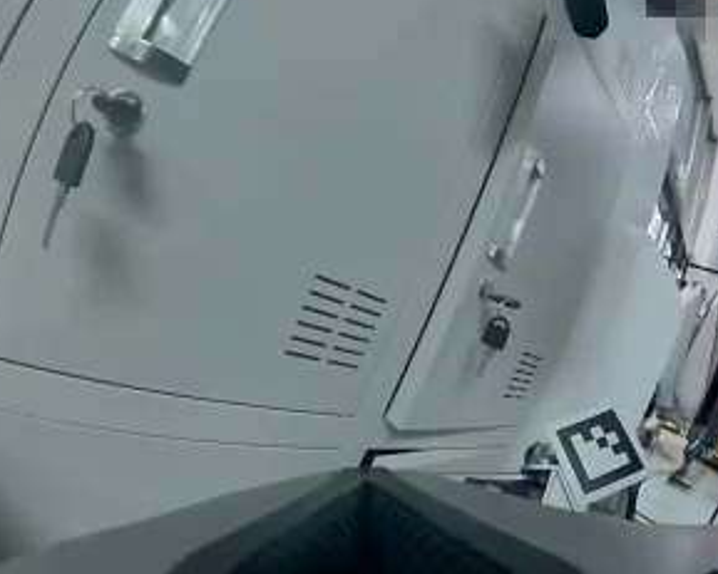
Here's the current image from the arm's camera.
> Of point (197, 170) and point (659, 137), which lies nearer to the camera? Use a full sentence.
Comparing how far point (197, 170) and point (659, 137) are from the camera, the nearer is point (197, 170).
> Where in the image do you see the white locker bank, and how far from the camera (in inches)?
(309, 115), 8.3 inches
> Where in the image do you see a key, and how far from the camera (in inches)?
(73, 152), 4.8 inches
